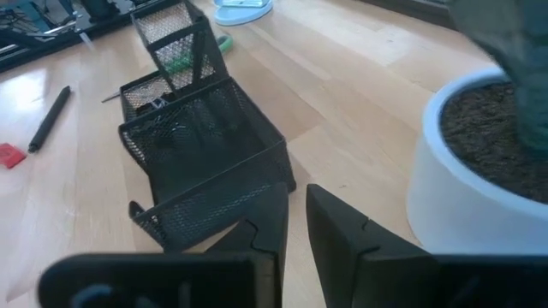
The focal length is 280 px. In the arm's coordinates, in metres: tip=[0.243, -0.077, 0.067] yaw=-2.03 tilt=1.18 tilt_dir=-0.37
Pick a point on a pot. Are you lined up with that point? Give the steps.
Pot: at (480, 171)
Where the gripper would land, going straight down: (321, 282)
Gap right in the image: about 0.074 m
Gap up in the image: about 0.011 m
Image right, in the arm's axes = (cos(yaw), sin(yaw)) = (cos(-2.03), sin(-2.03)) = (-0.443, -0.896)
Image up, in the arm's axes = (-sin(yaw), cos(yaw)) = (0.896, -0.443)
Move = gap right * image right + gap up * image up = 0.074 * (-0.443, -0.896) + 0.011 * (0.896, -0.443) = (-0.023, -0.071) m
New position = tip + move = (0.243, -0.077) + (-0.023, -0.071) = (0.220, -0.148) m
Distance to move = sqrt((-0.023)^2 + (-0.071)^2) = 0.075 m
Lined up (within 0.02 m)? 0.075 >= 0.02, so no
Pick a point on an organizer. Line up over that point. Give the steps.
Organizer: at (202, 158)
Where the gripper would land, going straight down: (321, 282)
Gap right in the image: about -0.093 m
Gap up in the image: about 0.114 m
Image right, in the arm's axes = (cos(yaw), sin(yaw)) = (cos(-2.03), sin(-2.03)) = (-0.443, -0.896)
Image up, in the arm's axes = (-sin(yaw), cos(yaw)) = (0.896, -0.443)
Move = gap right * image right + gap up * image up = -0.093 * (-0.443, -0.896) + 0.114 * (0.896, -0.443) = (0.143, 0.033) m
New position = tip + move = (0.243, -0.077) + (0.143, 0.033) = (0.386, -0.044) m
Distance to move = sqrt(0.143^2 + 0.033^2) = 0.147 m
Already lined up (within 0.02 m)? 0.147 >= 0.02, so no
